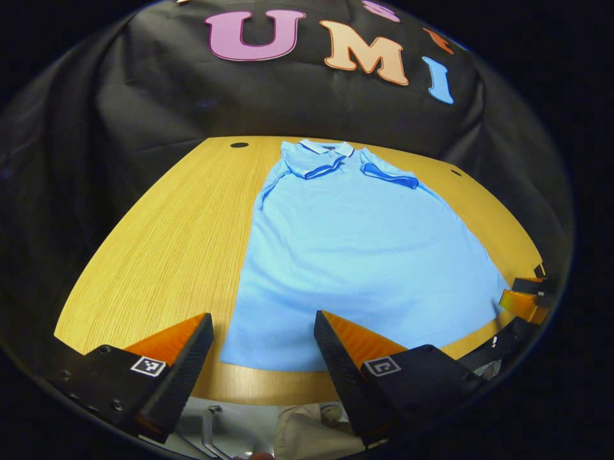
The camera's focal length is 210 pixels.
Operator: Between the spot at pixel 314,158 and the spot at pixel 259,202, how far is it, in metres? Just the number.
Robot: 0.251
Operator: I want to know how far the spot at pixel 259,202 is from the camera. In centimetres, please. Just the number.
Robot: 28.9
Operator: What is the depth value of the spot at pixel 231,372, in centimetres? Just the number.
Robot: 11.3
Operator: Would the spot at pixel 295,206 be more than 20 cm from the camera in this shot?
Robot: Yep
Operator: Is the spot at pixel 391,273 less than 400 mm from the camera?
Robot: Yep
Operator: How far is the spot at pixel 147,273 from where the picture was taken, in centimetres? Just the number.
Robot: 16.3
